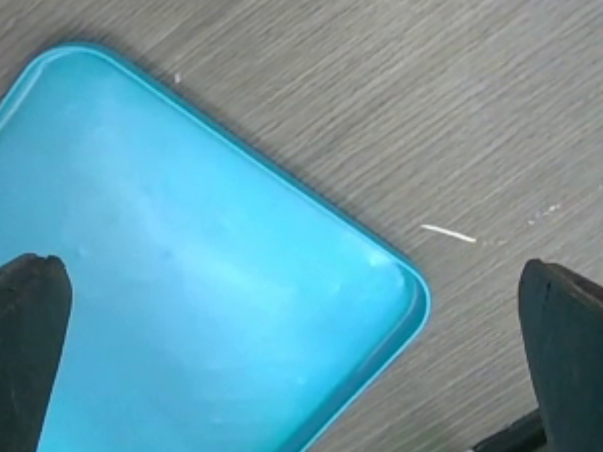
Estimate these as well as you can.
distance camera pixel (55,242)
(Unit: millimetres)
315 mm
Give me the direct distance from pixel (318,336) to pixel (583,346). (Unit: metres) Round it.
0.23 m
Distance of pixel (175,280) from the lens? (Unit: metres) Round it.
0.32 m
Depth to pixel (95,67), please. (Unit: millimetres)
285 mm
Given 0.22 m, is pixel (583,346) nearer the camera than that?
yep
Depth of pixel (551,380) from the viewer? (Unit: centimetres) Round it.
13 cm
